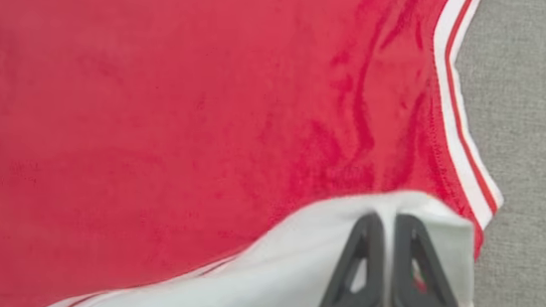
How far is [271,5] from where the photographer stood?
274 millimetres

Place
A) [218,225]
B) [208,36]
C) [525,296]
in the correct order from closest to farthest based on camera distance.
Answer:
1. [525,296]
2. [218,225]
3. [208,36]

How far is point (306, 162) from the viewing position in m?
0.225

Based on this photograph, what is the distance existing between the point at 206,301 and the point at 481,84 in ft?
0.563

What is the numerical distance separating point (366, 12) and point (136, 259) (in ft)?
0.539

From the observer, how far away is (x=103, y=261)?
0.223 meters

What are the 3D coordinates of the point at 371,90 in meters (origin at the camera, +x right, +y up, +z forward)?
(0.047, 0.031, 0.234)

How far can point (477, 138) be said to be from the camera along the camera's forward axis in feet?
0.714

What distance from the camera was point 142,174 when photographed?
0.780ft

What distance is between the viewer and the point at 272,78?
0.250 meters

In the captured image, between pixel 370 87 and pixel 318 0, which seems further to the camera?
pixel 318 0

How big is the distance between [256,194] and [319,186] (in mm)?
28

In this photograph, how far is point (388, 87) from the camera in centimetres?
23.3

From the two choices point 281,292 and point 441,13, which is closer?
point 281,292

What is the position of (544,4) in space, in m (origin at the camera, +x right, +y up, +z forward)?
(0.147, 0.084, 0.249)

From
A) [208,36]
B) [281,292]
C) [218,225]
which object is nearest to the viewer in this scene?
[281,292]

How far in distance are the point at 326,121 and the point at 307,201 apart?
1.62 inches

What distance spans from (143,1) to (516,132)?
0.206 metres

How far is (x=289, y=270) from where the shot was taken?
12.5 centimetres

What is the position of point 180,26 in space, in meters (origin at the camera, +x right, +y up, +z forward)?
(-0.045, 0.065, 0.276)

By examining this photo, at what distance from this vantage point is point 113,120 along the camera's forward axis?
25.4 centimetres

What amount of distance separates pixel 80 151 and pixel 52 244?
44 millimetres

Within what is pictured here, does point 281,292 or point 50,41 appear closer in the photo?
point 281,292
